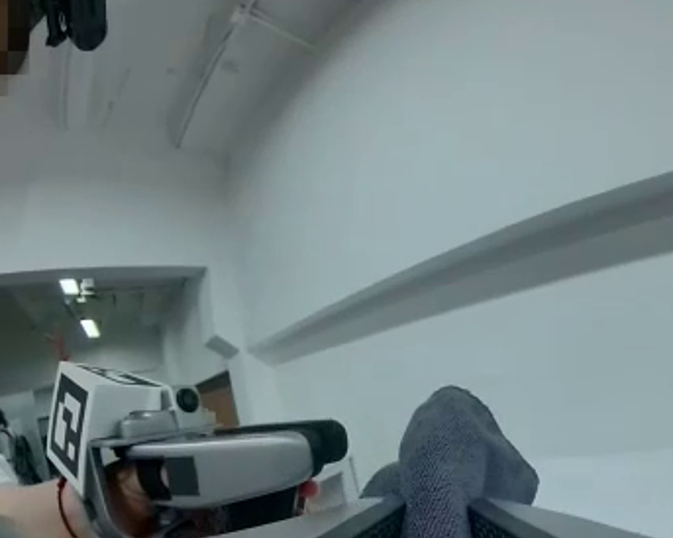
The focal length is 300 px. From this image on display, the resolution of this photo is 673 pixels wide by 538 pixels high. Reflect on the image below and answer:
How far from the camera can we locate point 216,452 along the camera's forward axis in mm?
116

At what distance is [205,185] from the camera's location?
2.546 m

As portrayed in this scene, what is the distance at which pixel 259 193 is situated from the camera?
2071 mm

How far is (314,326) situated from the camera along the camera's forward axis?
1651 mm

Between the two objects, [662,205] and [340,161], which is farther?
[340,161]

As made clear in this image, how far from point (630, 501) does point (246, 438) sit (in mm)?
330

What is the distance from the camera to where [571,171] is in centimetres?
56.5

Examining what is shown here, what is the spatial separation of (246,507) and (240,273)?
2.226 metres

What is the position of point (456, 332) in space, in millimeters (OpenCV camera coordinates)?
(397, 206, 928)

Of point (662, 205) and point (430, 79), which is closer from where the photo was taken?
point (662, 205)

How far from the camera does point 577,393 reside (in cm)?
56.8

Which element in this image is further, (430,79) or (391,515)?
(430,79)

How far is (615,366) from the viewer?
503 mm

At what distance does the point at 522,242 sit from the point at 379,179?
1.870 feet

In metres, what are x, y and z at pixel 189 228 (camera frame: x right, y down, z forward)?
(-1.100, -0.327, 2.327)

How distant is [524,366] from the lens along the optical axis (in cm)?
71.2

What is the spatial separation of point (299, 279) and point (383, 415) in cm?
77.3

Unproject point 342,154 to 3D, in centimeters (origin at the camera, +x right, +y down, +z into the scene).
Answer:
(1.0, -50.3, 135.2)

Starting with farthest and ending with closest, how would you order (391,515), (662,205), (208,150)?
(208,150), (662,205), (391,515)

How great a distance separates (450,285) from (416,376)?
1.229 feet

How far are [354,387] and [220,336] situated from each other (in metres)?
1.166

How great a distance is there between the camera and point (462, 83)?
87.8 cm

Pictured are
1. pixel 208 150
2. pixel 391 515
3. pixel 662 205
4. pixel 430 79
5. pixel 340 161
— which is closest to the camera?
pixel 391 515
